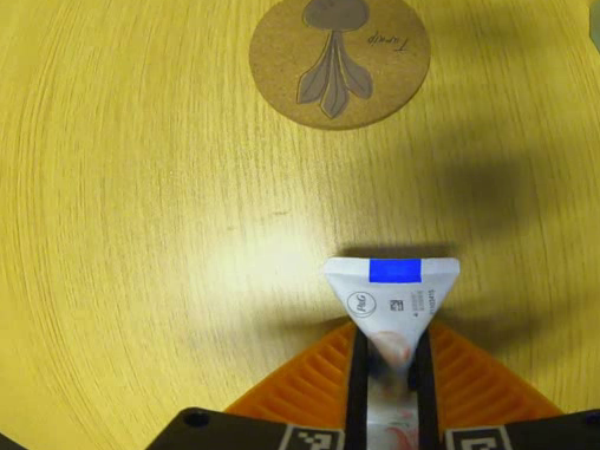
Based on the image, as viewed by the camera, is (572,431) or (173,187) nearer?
(572,431)

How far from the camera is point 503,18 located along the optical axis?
142 mm

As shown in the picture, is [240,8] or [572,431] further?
[240,8]

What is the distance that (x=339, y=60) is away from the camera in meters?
0.152

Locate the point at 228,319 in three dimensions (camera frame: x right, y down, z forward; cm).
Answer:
(-3.2, 4.6, 15.8)

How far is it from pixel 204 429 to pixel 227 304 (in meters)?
0.082

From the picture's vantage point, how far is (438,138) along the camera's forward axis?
147 mm

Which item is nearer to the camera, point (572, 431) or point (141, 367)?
point (572, 431)

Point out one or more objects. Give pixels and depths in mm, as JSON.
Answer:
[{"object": "toothpaste", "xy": [392, 299], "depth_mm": 123}, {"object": "coaster", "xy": [339, 54], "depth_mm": 152}]

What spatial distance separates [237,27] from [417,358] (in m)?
0.179

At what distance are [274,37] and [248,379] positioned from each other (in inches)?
6.94

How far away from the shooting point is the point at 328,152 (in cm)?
15.3

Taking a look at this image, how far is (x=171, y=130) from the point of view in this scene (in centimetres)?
16.2

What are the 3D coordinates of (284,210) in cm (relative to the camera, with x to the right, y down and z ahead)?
(-0.7, -0.6, 15.5)

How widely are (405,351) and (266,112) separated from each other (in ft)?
0.399

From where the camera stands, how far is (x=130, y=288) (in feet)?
0.538

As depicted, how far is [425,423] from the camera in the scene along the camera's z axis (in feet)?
0.271

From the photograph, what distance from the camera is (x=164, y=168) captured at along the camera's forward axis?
162 mm
